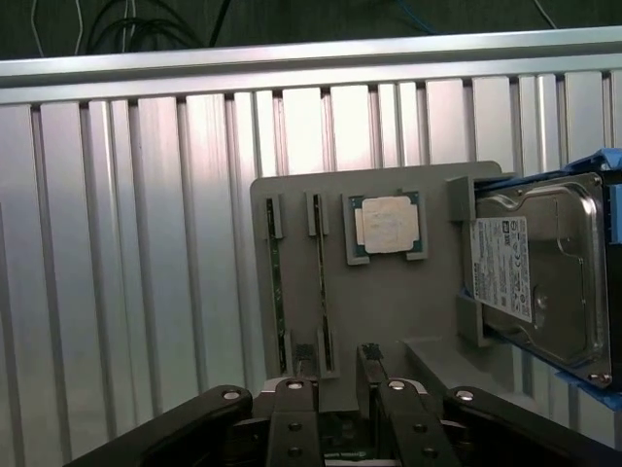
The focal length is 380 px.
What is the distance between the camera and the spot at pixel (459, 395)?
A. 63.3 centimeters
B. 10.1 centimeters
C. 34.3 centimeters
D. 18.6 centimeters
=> B.
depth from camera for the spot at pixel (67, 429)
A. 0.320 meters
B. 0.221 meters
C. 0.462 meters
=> A.
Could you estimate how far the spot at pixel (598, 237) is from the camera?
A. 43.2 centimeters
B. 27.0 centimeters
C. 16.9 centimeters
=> C.
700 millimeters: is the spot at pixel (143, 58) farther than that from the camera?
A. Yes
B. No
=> B.
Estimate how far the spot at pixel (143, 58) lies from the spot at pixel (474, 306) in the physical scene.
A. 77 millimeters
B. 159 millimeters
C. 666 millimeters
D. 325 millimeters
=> D.
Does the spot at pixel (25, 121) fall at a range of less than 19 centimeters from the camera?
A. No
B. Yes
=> A.
